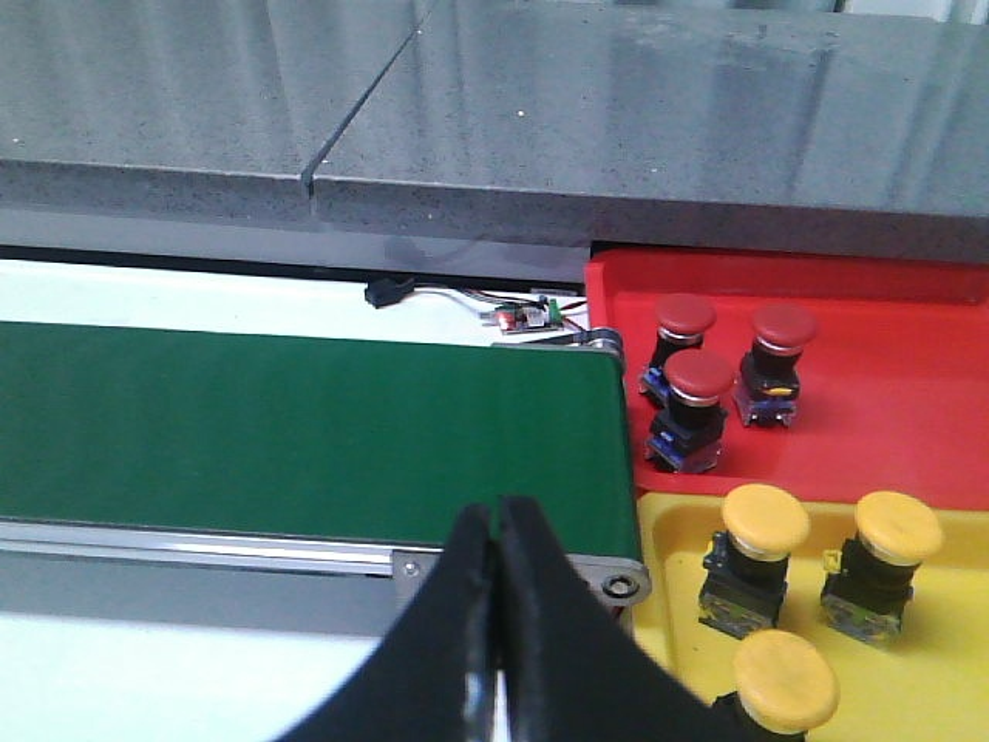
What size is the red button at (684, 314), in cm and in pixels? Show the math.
Real span ~ 3.4 cm
Edge pixels: (657, 314), (714, 314)
Span in pixels = 714 - 657 = 57 px
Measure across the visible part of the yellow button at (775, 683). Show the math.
Real span ~ 3.5 cm
Edge pixels: (741, 701), (824, 660)
Span in pixels = sqrt((824 - 741)**2 + (701 - 660)**2) = 93 px
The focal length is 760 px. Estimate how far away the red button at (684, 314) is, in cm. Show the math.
Distance from the camera = focal length * real span / span in pixels = 760 * 3.4 / 57 = 45.3 cm
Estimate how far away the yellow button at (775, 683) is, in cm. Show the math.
Distance from the camera = focal length * real span / span in pixels = 760 * 3.5 / 93 = 28.6 cm
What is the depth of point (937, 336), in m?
0.566
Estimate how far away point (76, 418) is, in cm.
39.8
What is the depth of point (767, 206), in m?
0.554
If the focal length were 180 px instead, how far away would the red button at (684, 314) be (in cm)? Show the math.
Distance from the camera = focal length * real span / span in pixels = 180 * 3.4 / 57 = 10.7 cm
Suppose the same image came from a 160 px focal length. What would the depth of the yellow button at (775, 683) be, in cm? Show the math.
Distance from the camera = focal length * real span / span in pixels = 160 * 3.5 / 93 = 6.0 cm
